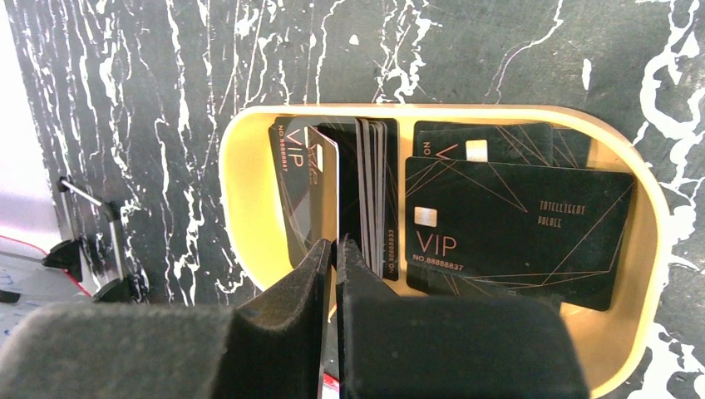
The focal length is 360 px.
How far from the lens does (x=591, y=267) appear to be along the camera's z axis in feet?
0.438

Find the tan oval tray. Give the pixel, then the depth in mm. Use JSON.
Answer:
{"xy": [249, 191], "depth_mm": 206}

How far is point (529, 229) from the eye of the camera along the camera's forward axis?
0.143 meters

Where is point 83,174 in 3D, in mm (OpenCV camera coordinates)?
(-336, -36, 444)

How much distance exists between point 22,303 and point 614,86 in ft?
1.667

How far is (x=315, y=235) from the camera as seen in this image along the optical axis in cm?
19.0

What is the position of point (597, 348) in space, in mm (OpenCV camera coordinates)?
(90, 54, 131)

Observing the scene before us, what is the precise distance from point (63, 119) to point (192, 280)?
0.281 meters

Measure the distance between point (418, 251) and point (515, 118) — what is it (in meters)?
0.075

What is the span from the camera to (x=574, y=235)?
0.134 meters

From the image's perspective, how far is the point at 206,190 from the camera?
0.290 m

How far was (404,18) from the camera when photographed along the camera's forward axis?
160 mm

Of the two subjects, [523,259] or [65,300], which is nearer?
[523,259]

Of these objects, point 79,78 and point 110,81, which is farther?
point 79,78

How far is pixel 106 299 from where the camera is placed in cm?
43.0

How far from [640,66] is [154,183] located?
1.185ft

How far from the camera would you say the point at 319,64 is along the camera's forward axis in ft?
0.632

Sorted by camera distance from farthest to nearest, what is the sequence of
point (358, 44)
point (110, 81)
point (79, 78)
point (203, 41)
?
point (79, 78) → point (110, 81) → point (203, 41) → point (358, 44)
